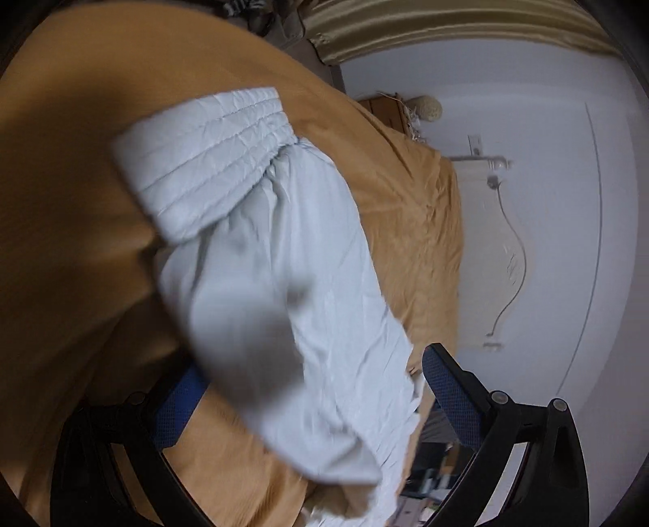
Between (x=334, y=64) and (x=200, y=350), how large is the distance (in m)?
1.759

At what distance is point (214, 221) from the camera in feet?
0.362

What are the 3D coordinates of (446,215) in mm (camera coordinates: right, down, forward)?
(685, -307, 1173)

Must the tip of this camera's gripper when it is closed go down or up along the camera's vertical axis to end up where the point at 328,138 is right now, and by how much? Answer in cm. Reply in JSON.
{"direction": "up", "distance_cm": 19.1}

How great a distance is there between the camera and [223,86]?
0.137 meters

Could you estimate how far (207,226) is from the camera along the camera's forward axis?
0.108 meters

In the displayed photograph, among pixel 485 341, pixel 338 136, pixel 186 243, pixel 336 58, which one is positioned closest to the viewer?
pixel 186 243

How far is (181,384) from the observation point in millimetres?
79

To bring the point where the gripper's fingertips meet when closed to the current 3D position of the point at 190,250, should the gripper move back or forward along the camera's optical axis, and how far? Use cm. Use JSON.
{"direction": "back", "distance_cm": 3.0}

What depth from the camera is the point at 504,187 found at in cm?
122.7

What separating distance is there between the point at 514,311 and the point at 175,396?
203.0 cm

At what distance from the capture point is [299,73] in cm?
21.8

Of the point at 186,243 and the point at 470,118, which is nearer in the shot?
the point at 186,243

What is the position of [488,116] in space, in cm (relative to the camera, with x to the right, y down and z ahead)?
(110.7, -100.9, 109.1)

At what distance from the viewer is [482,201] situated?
53.05 inches

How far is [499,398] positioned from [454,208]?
57.28 inches

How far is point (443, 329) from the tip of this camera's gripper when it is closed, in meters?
1.427

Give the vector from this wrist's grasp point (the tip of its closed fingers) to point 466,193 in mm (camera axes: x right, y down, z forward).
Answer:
(993, -566, 1257)

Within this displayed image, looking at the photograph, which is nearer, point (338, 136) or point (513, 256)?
point (338, 136)

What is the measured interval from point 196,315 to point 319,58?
169.5cm

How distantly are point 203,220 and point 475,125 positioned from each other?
1.785 m

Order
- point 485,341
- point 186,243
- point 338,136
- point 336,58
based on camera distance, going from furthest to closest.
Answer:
point 485,341 > point 336,58 > point 338,136 > point 186,243

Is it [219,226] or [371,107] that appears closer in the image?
[219,226]

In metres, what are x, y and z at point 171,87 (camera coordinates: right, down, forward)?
(-0.090, -0.114, 0.102)

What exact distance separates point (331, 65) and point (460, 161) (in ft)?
3.458

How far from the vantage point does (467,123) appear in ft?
3.937

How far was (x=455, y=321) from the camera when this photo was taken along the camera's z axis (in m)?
1.539
